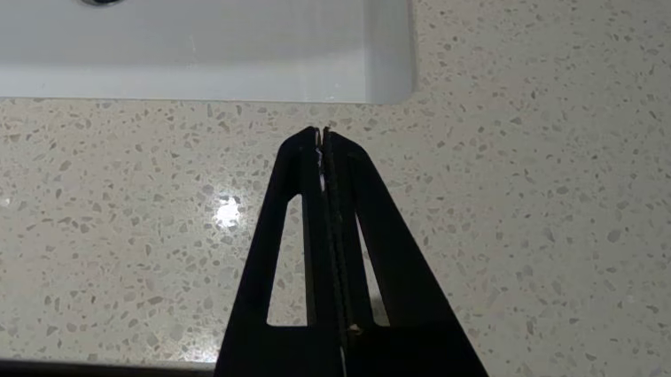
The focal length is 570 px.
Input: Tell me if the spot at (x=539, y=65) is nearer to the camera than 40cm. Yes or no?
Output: yes
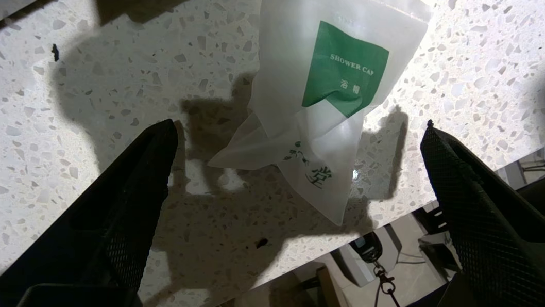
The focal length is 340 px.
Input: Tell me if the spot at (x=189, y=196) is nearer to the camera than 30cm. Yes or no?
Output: yes
